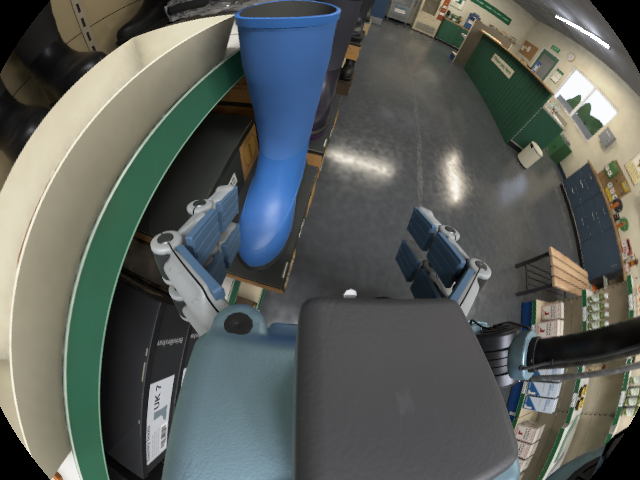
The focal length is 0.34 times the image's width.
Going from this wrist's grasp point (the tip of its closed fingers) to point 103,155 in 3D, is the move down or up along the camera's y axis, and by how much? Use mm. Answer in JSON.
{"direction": "up", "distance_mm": 51}

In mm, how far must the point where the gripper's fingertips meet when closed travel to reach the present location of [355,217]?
1211

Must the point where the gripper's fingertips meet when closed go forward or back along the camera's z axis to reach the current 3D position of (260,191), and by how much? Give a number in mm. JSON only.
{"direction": "forward", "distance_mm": 206}

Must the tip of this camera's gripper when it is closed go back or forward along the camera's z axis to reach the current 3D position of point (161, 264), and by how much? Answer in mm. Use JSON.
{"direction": "back", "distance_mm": 77}

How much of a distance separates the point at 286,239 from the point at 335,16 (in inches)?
13.99

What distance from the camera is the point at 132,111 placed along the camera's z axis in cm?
10.1

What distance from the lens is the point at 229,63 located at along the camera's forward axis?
19.9 cm

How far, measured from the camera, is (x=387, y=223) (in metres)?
1.348

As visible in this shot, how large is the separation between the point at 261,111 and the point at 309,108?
6.5cm

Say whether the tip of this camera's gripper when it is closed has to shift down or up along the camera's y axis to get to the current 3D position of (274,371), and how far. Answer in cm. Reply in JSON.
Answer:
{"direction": "down", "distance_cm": 3.8}

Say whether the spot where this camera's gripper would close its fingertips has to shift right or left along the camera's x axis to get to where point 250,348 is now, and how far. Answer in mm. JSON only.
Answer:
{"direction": "left", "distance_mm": 20}

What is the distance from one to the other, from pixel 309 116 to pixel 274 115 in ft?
0.189

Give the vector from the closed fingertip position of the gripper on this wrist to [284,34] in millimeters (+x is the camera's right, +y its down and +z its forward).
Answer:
(-36, -178, -15)

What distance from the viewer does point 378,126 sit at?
1.679 metres

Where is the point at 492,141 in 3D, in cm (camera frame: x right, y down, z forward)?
(225.2, -128.6, 200.3)

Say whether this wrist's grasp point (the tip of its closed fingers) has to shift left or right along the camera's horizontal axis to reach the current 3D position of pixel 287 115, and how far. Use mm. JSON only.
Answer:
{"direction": "left", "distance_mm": 45}

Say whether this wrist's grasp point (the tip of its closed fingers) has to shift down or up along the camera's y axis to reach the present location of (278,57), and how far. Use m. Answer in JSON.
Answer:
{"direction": "up", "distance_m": 0.170}

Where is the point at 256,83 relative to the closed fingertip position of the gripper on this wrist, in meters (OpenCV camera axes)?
(-0.075, -0.167, 0.045)

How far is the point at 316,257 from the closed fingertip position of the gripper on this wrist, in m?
1.074

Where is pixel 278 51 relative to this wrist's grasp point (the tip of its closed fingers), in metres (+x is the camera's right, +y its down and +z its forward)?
(-0.044, -0.172, 0.002)
